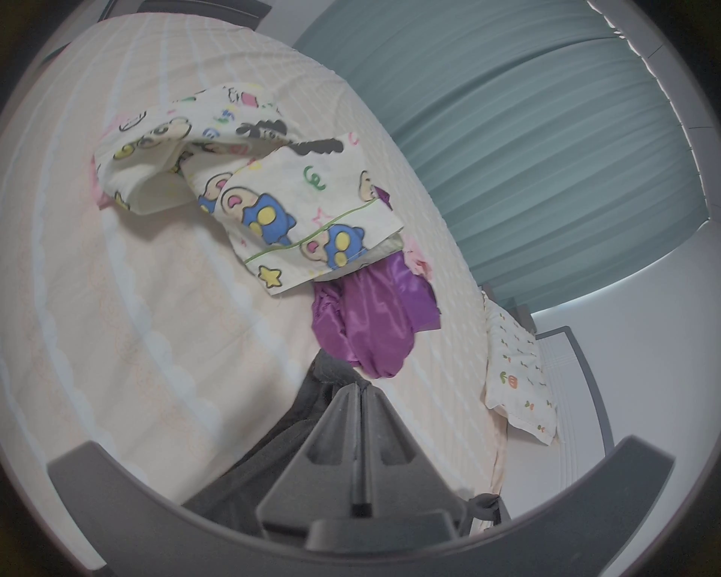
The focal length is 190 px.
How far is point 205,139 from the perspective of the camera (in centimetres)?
8.5

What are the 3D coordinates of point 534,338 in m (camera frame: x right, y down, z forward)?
(0.992, 0.282, 0.852)

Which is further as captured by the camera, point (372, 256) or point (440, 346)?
point (440, 346)

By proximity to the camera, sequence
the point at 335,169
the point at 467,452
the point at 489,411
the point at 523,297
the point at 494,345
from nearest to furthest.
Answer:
the point at 335,169, the point at 467,452, the point at 489,411, the point at 494,345, the point at 523,297

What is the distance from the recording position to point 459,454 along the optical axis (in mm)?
303

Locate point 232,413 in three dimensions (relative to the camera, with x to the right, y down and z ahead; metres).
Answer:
(-0.093, 0.091, 0.111)

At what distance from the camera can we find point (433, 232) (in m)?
0.678

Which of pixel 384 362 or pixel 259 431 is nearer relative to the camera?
pixel 259 431

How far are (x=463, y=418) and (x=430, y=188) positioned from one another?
1310 mm

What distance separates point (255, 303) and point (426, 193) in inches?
39.01

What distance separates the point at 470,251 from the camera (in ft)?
4.109

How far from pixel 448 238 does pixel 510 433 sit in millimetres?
903

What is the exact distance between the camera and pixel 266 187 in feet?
0.402

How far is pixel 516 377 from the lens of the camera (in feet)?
1.730

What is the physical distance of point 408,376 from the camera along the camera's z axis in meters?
0.274

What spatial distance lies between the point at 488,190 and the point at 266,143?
1.364 metres

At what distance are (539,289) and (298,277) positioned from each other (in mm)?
1651

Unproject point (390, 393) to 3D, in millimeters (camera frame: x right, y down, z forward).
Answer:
(41, 137, 235)

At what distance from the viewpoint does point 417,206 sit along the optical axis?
0.653 metres

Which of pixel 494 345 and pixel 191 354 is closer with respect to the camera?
pixel 191 354

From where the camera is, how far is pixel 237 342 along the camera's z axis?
135mm

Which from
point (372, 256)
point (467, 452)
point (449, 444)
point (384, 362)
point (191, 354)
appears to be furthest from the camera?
point (467, 452)

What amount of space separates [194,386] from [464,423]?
496mm
